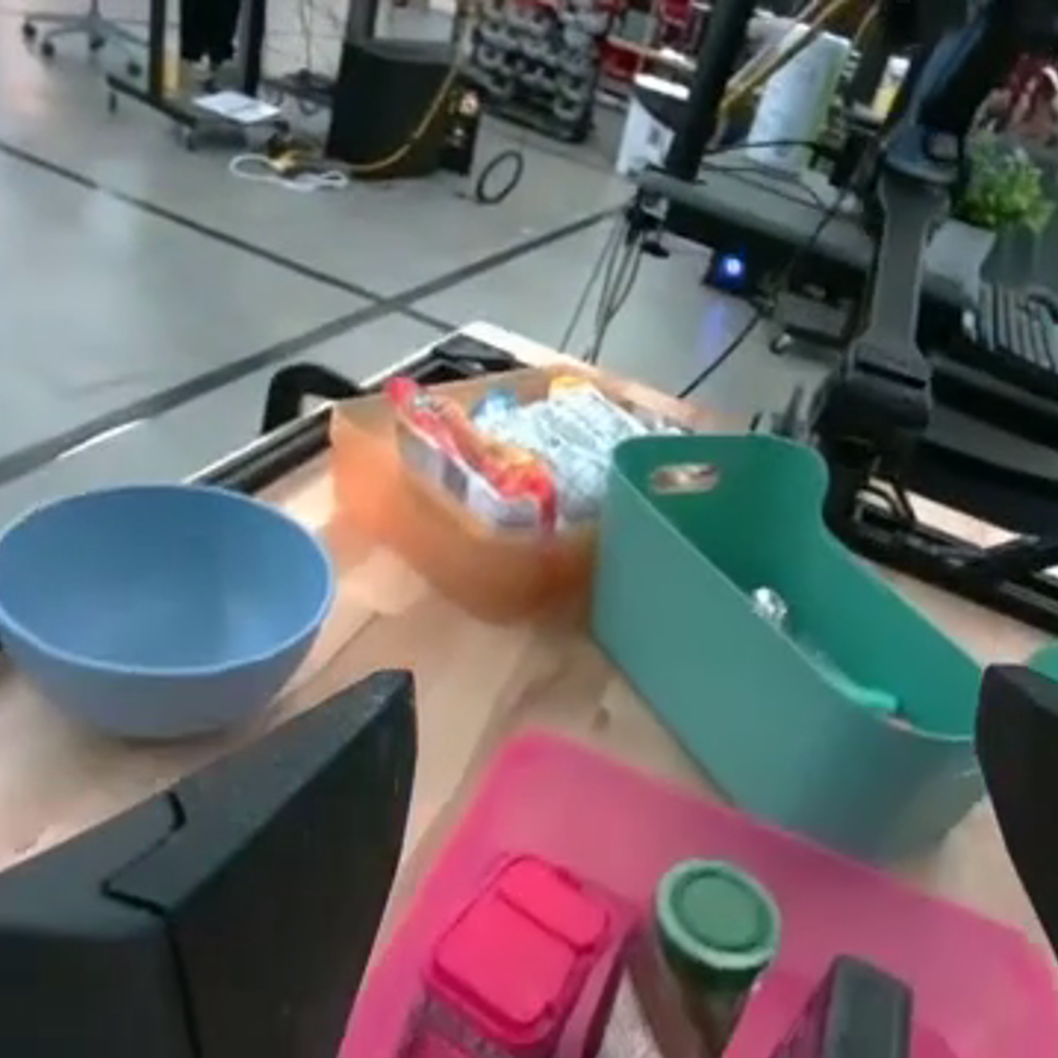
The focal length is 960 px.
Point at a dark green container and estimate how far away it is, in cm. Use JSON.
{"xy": [856, 779], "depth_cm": 44.8}
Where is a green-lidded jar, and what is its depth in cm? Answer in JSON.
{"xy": [717, 915], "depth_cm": 31.8}
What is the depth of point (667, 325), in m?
3.699
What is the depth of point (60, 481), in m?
2.053
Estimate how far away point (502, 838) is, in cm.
44.4
